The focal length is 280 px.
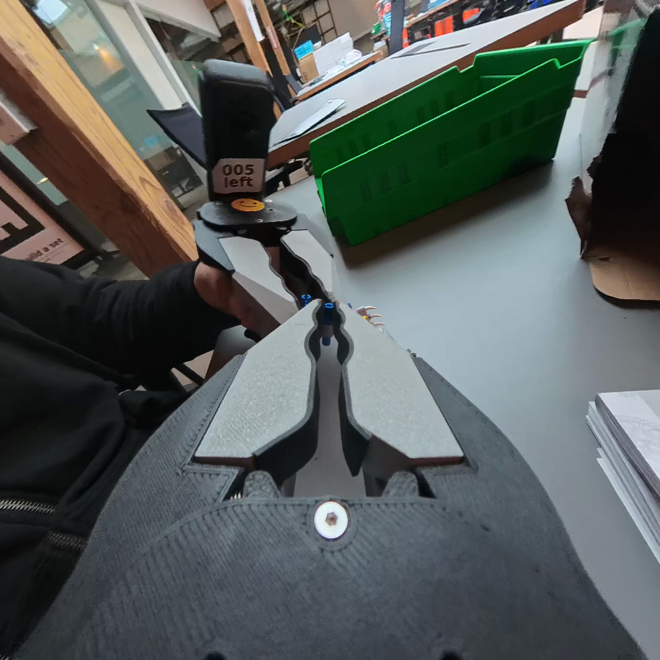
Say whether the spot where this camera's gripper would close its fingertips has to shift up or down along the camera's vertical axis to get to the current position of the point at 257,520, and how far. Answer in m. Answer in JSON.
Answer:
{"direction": "down", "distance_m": 0.048}

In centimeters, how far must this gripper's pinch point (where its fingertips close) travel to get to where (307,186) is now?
61.0

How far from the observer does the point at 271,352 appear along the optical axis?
97 mm

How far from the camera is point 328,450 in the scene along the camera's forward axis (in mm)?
199

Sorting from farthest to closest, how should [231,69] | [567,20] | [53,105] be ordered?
1. [53,105]
2. [567,20]
3. [231,69]

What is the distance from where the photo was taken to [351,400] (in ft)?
0.26

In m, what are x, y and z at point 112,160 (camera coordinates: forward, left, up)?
(0.753, 0.591, 0.462)

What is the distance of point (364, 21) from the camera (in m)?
4.87

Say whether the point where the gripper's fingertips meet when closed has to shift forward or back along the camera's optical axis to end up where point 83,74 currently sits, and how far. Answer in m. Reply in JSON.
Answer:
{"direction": "forward", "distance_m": 2.856}

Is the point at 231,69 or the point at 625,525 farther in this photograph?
the point at 231,69

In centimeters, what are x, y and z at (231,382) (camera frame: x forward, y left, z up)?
(8.4, 3.0, -1.6)

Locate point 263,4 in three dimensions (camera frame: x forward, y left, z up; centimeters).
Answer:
(457.9, 109.4, 538.0)

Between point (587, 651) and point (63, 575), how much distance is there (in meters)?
0.30

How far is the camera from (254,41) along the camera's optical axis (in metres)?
3.75

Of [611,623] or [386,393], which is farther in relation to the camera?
[386,393]

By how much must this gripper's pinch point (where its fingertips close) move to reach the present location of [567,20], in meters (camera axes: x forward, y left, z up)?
(0.404, -0.479, 0.609)

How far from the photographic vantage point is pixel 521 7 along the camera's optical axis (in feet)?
9.15

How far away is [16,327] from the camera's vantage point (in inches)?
10.44

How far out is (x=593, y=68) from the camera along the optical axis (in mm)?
298

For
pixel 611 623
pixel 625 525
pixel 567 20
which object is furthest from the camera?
pixel 567 20

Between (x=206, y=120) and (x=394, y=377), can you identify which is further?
(x=206, y=120)

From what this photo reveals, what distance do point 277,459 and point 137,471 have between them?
0.03 metres

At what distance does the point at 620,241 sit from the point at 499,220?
0.10 m

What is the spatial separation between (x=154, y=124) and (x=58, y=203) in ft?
7.30

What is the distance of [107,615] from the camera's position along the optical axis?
3.9cm

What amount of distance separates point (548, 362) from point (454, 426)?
15.6 cm

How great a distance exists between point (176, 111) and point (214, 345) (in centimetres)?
126.0
